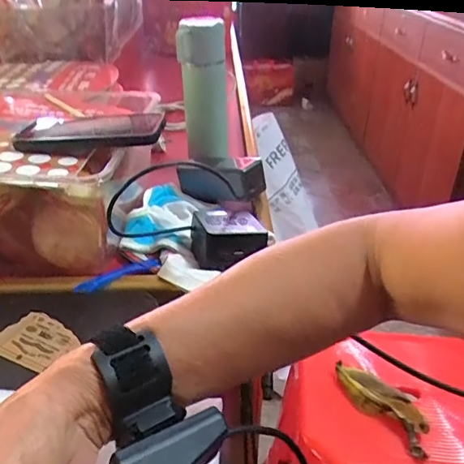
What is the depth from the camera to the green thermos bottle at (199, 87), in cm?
73.3
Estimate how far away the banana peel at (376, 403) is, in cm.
68.5
